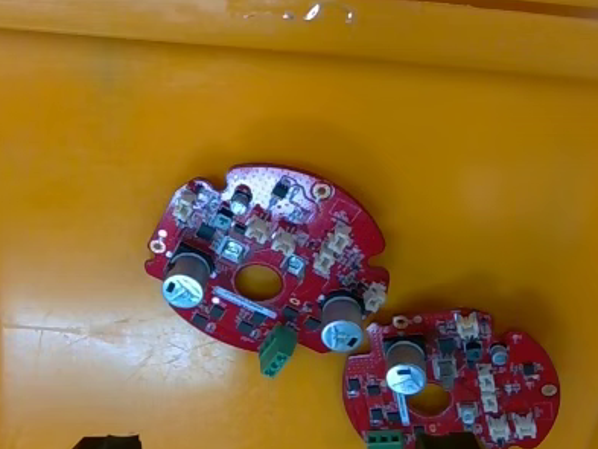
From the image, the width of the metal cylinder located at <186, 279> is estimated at 15mm.
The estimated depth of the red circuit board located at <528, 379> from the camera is 247mm.
